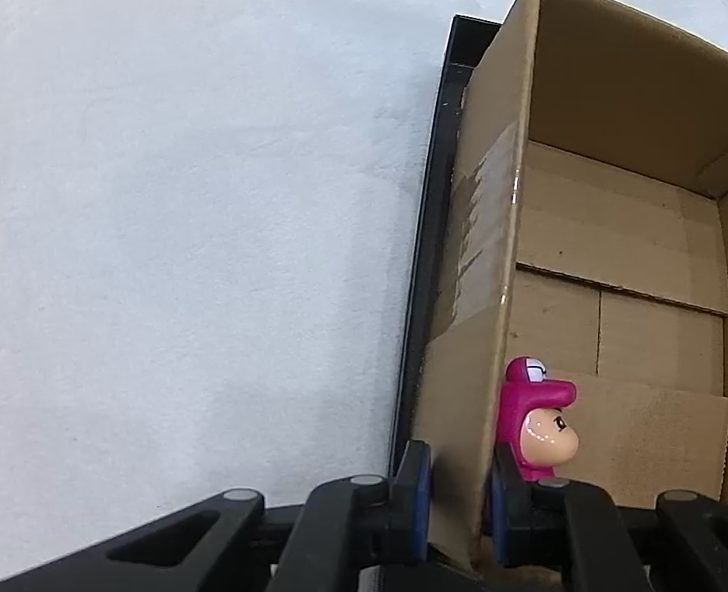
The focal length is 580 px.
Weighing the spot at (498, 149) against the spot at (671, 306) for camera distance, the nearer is the spot at (498, 149).
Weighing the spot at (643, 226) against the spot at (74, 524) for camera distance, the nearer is the spot at (74, 524).
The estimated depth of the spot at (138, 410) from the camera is 217 millimeters.
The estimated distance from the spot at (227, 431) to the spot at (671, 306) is 200 millimeters.
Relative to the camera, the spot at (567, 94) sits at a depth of 228 millimeters.
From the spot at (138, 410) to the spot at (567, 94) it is 220 millimeters.
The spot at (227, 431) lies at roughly 217 millimeters from the camera.
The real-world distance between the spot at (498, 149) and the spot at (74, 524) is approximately 209 millimeters.
